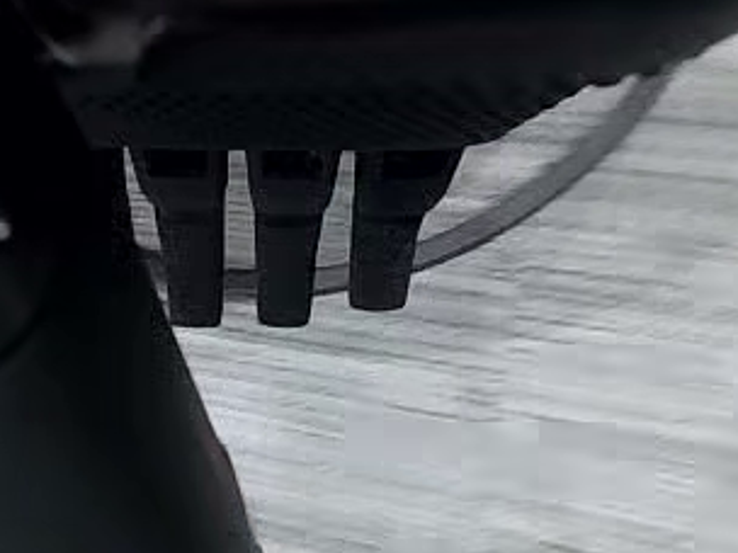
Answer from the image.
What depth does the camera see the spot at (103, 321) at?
Roughly 6.4 centimeters.
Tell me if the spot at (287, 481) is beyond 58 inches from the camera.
No.
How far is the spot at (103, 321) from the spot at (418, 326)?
Roughly 57.1 centimeters.
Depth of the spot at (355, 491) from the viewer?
Roughly 59.0 centimeters.
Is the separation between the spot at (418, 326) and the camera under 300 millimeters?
No.
